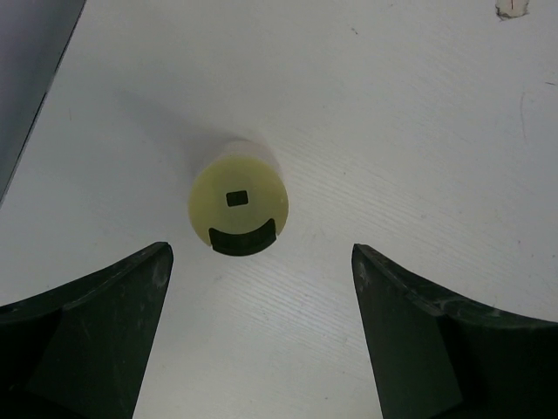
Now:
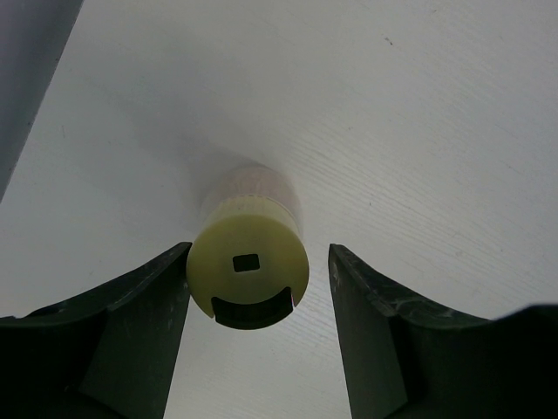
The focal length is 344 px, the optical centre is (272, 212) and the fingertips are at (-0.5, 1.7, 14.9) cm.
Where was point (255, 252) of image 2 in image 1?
[244, 189]
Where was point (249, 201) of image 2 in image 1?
[239, 152]
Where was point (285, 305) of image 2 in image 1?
[270, 235]
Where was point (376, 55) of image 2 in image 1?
[344, 43]
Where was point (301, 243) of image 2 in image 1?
[281, 182]
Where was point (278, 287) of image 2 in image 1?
[264, 219]
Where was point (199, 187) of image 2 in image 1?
[191, 160]
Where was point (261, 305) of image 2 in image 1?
[251, 234]
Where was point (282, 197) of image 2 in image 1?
[267, 158]
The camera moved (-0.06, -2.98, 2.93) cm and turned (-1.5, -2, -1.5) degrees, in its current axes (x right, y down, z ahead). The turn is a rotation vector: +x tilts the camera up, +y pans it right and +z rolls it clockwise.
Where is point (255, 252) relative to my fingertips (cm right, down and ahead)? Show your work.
In image 1: (244, 189)
Lens distortion: small
With the camera's turn undone = (244, 189) rotated by (1.5, 2, 1.5) degrees = (257, 179)
Parallax in y = 179 - 252 = -73 px
Pixels from centre = 179 - 212 = -33 px
Depth = (focal length * move down - pixels from centre * move ahead) / parallax = (344 * (-2.98) - (-33) * 2.93) / (-73) = (-1025.12 - (-96.69)) / (-73) = -928.43 / (-73) = 12.7 cm
Right of the camera = (x - centre x) * depth / focal length = (255 - 272) * 12.7 / 344 = -0.6 cm
Down from the camera = (y - centre y) * depth / focal length = (252 - 212) * 12.7 / 344 = 1.5 cm
Offset = (right, down, depth) - fingertips = (-0.6, 1.5, 12.7) - (-0.5, 1.7, 14.9) = (-0.1, -0.2, -2.2) cm
Between the fingers? maybe
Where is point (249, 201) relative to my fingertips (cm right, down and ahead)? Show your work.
In image 1: (239, 152)
Lens distortion: small
With the camera's turn undone = (239, 152) rotated by (1.5, 2, 1.5) degrees = (253, 142)
Parallax in y = 142 - 201 = -59 px
Pixels from centre = 142 - 212 = -70 px
Depth = (focal length * move down - pixels from centre * move ahead) / parallax = (344 * (-2.98) - (-70) * 2.93) / (-59) = (-1025.12 - (-205.1)) / (-59) = -820.02 / (-59) = 13.9 cm
Right of the camera = (x - centre x) * depth / focal length = (249 - 272) * 13.9 / 344 = -0.9 cm
Down from the camera = (y - centre y) * depth / focal length = (201 - 212) * 13.9 / 344 = -0.4 cm
Offset = (right, down, depth) - fingertips = (-0.9, -0.4, 13.9) - (-0.5, 1.7, 14.9) = (-0.4, -2.1, -1.0) cm
Between the fingers? no
